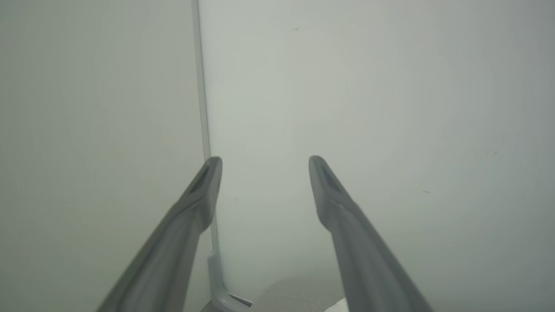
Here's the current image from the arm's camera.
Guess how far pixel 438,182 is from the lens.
~48.2 cm
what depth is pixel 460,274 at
~49.2 cm
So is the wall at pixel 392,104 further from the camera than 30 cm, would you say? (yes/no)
yes
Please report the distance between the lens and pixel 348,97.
~53.1 cm
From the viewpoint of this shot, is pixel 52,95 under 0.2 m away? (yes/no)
no
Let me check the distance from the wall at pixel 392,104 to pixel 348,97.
~9.8 cm
